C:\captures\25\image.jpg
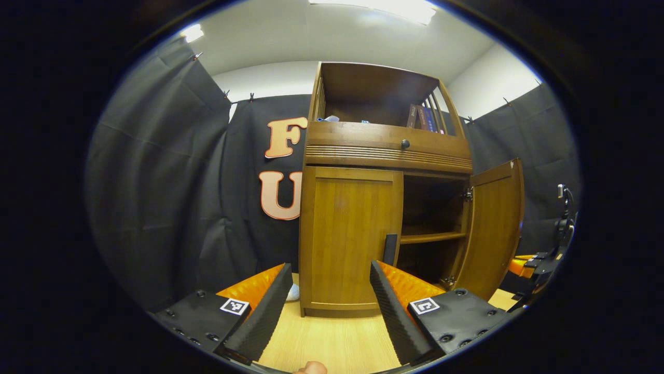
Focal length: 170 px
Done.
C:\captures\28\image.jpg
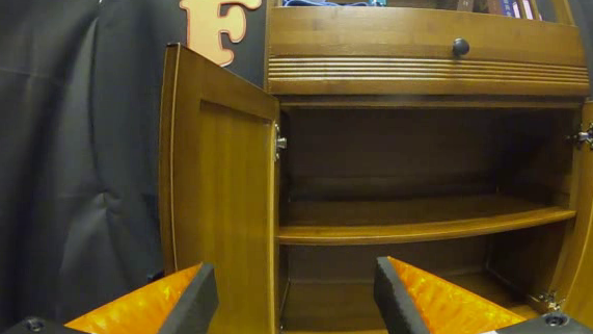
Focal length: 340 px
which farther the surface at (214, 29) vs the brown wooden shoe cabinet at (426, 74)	surface at (214, 29)
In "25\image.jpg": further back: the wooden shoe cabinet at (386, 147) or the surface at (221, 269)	surface at (221, 269)
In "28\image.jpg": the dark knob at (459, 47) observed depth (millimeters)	384
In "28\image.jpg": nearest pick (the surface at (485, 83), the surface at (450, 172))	surface at (485, 83)
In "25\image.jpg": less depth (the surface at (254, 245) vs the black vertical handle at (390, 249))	black vertical handle at (390, 249)
